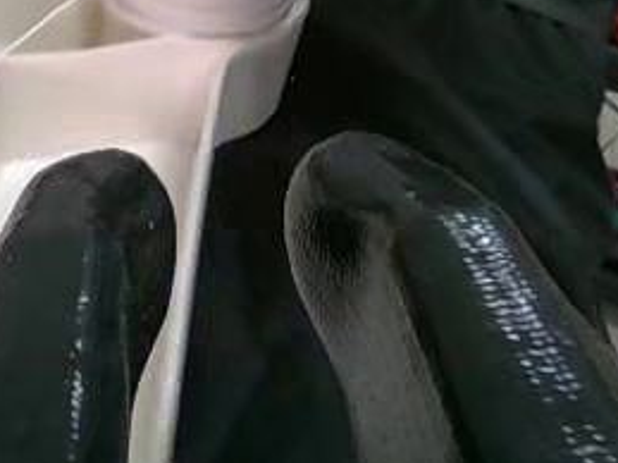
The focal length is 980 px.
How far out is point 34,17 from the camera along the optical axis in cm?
23.9

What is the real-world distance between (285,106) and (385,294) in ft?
0.657

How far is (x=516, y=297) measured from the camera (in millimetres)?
71

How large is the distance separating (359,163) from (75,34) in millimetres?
156

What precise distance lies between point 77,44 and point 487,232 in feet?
0.566

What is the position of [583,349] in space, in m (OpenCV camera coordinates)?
(0.018, 0.008, 0.069)

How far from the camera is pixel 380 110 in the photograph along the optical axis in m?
0.278

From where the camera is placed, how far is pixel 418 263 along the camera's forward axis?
0.075 metres

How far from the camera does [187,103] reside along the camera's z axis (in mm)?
224

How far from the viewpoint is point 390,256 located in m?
0.078

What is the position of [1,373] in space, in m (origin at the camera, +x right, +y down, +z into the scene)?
(-0.020, 0.009, 0.062)

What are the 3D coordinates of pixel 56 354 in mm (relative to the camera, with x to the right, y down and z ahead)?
(-17, 8, 63)

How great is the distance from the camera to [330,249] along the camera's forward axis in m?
0.091

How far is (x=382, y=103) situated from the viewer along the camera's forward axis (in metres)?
0.281

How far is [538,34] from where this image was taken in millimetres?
323
